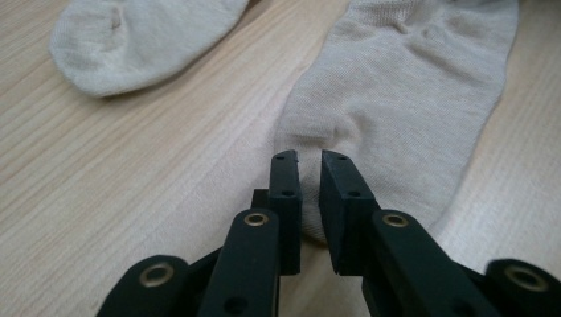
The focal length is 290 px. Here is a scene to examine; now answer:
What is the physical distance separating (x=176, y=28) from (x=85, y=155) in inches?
3.22

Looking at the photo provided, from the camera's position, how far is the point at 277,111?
13.5 centimetres

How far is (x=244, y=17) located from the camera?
16.2cm

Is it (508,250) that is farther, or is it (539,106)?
(539,106)

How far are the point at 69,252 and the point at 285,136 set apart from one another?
0.305 feet

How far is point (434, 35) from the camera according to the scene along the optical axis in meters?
0.15

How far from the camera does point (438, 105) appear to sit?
5.28 inches

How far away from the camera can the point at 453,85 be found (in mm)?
139

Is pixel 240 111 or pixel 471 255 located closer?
pixel 471 255

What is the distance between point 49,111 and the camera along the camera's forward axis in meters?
0.14

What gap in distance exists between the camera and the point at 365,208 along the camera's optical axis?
0.239 ft

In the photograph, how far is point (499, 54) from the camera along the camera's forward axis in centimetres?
14.7

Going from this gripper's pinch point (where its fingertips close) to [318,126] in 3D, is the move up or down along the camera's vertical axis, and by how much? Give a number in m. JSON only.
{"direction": "up", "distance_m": 0.020}

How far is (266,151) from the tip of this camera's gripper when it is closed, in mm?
22

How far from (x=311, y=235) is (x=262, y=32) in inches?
4.53

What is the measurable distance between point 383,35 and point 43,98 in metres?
0.17

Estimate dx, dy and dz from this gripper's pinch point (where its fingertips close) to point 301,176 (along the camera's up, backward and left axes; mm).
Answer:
(1, 11, 2)

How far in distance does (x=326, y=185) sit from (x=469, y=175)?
0.07 meters

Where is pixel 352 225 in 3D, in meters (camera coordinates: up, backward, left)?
(-0.017, -0.074, -0.018)

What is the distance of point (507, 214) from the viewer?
0.11 meters

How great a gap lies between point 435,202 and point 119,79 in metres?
0.15

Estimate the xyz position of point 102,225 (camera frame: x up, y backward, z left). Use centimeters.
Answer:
(-2.6, -11.2, 7.0)

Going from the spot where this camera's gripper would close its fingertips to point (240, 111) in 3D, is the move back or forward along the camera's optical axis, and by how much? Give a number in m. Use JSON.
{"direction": "forward", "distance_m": 0.021}

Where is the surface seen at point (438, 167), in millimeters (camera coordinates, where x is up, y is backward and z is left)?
(-3, -121, -67)
